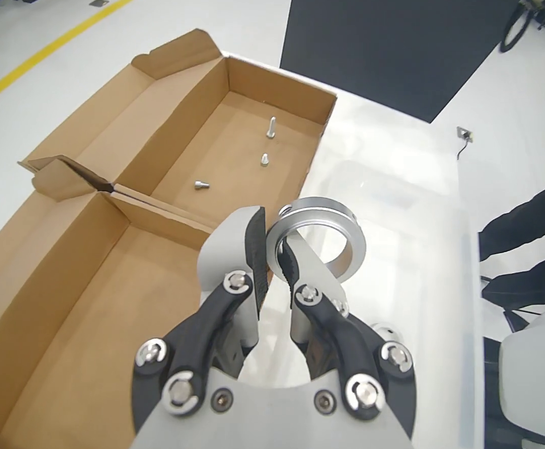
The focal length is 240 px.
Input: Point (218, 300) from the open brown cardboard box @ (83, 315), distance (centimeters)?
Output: ~29.5 cm
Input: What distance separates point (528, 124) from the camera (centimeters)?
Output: ~204.9 cm
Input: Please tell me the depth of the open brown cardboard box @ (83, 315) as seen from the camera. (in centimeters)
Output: ~27.7 cm
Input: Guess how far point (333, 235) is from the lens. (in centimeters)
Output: ~37.2 cm
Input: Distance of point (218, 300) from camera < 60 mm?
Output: No
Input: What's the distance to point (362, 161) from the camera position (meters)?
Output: ~0.451 m
